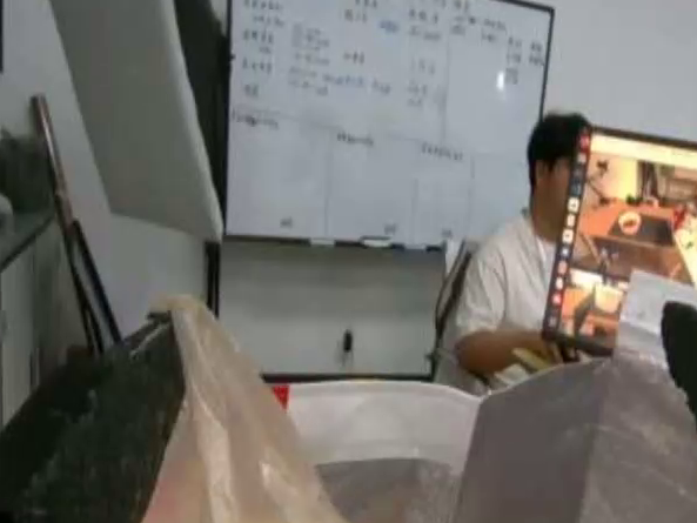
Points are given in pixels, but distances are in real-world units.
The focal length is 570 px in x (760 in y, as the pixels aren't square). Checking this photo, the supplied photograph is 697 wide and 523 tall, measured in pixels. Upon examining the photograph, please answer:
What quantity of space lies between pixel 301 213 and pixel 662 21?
2.188m

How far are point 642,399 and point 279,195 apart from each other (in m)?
2.487

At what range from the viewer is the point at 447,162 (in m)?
2.931

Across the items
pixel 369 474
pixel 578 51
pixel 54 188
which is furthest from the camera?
pixel 578 51

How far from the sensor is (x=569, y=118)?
6.248ft

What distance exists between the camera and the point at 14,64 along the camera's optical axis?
2.552 m

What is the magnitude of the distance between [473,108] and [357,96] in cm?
61.6

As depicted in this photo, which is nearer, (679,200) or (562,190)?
(679,200)

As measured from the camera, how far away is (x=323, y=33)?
2652 mm

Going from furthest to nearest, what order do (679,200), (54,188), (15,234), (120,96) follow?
(54,188), (15,234), (120,96), (679,200)

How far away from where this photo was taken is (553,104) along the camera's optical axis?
308.2 cm

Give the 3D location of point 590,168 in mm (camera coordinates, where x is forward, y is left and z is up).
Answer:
(1254, -543, 156)

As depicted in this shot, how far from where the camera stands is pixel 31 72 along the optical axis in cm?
258.7

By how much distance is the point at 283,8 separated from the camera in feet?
8.473

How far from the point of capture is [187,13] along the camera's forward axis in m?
1.494

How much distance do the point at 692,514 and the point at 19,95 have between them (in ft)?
9.360

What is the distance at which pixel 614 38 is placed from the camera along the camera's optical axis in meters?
3.100

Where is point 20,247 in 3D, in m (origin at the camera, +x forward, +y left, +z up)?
(1.923, 1.046, 0.030)

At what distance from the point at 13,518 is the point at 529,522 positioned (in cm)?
30.3

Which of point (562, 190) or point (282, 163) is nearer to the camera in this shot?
point (562, 190)

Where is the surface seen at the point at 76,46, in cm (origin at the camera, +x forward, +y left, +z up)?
(162.2, 72.0, 42.8)

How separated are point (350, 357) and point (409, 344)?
0.346m

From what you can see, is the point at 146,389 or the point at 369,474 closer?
the point at 146,389
